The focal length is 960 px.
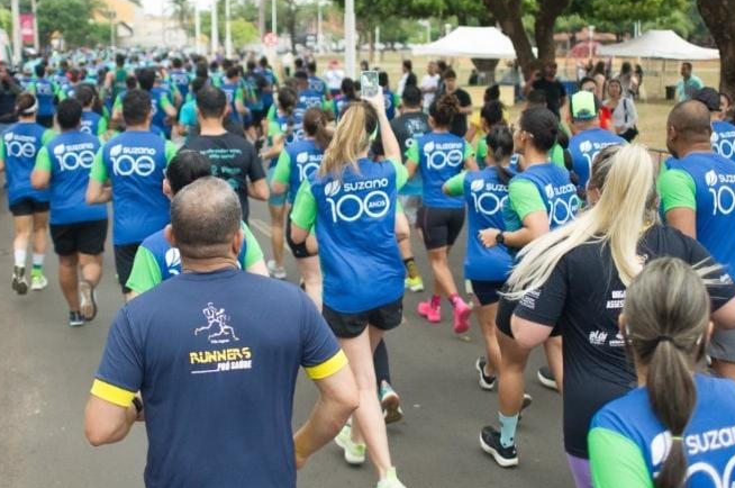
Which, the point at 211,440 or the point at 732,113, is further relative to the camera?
the point at 732,113

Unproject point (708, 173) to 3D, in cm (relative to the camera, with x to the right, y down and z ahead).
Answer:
(170, -35, 480)

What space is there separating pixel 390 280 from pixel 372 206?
1.36ft

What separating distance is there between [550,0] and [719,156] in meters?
13.5

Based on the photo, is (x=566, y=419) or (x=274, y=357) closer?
(x=274, y=357)

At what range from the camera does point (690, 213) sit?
15.7ft

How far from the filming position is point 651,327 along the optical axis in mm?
2311

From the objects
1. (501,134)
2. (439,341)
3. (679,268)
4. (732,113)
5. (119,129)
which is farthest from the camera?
(119,129)

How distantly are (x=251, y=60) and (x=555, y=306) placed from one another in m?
19.4

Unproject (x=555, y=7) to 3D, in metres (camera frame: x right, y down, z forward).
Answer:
(3.47, -4.36, 17.74)

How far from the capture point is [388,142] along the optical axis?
5.61 meters

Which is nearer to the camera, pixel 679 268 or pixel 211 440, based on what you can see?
pixel 679 268

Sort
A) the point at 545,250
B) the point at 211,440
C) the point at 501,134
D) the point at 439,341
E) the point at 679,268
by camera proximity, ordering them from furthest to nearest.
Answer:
the point at 439,341 → the point at 501,134 → the point at 545,250 → the point at 211,440 → the point at 679,268

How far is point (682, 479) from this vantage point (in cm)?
224

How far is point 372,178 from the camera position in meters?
5.08

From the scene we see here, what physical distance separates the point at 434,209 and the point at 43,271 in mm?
4644

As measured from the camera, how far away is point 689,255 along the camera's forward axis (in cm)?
345

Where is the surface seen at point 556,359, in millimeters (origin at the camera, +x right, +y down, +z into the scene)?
(1123, 683, 5715)

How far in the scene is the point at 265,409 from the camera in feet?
9.39

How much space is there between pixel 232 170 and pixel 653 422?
4579 mm

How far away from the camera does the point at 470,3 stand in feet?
90.8

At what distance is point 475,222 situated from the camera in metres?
6.15

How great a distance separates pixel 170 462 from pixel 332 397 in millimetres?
541
